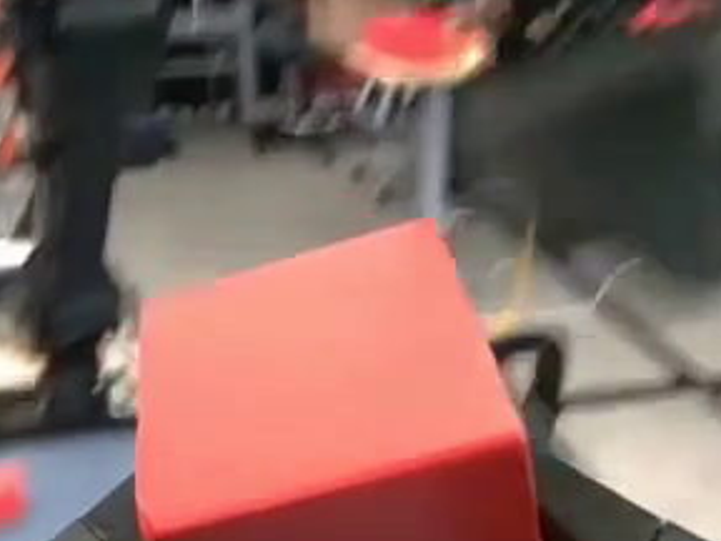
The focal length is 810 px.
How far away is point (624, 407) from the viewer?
2223 mm

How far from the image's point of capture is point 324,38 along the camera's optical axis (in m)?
2.791

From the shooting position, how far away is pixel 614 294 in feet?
9.271

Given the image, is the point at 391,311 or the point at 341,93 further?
the point at 341,93

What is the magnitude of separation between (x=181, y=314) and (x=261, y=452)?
0.060ft

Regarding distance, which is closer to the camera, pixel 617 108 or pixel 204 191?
pixel 617 108

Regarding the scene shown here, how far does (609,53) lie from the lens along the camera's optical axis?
0.495ft

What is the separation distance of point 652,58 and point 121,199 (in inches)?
141.69

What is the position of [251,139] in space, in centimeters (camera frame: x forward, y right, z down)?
(437.8, -60.4, -70.5)

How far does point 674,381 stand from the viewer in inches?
92.33

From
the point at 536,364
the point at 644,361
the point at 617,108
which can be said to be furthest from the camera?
the point at 644,361

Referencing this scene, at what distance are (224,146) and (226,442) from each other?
437.1 centimetres

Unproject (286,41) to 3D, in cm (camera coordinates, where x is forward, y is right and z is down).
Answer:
(408.4, -38.5, -113.7)

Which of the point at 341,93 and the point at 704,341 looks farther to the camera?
the point at 341,93

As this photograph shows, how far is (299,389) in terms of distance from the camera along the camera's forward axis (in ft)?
0.208

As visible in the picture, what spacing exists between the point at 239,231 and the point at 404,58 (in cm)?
106.8

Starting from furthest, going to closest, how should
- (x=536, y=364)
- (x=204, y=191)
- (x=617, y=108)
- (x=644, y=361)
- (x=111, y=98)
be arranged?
(x=204, y=191) → (x=644, y=361) → (x=536, y=364) → (x=111, y=98) → (x=617, y=108)

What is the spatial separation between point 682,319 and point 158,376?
2.816 metres

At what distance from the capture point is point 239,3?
402.7cm

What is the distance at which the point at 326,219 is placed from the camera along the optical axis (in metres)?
3.340

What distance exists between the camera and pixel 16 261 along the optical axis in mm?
2595

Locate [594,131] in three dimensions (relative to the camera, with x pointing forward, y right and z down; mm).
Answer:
(148, 40, -24)

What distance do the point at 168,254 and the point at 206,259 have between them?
0.151 meters
